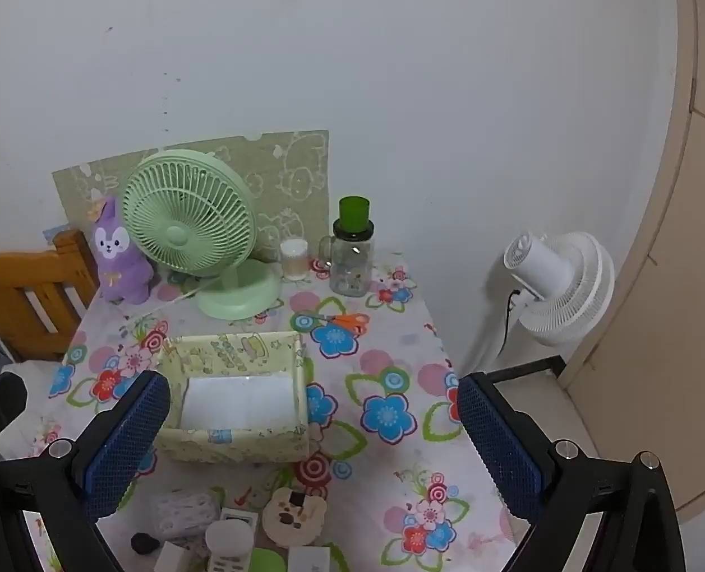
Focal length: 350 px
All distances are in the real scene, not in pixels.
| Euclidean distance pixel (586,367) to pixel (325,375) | 123 centimetres |
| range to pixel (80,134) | 47 centimetres |
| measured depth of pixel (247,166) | 61 centimetres |
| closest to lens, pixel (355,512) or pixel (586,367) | pixel (355,512) |
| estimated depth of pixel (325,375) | 52 centimetres |
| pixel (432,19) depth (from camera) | 48 centimetres |
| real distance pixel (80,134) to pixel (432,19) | 71 centimetres |
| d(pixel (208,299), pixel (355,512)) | 46 centimetres |
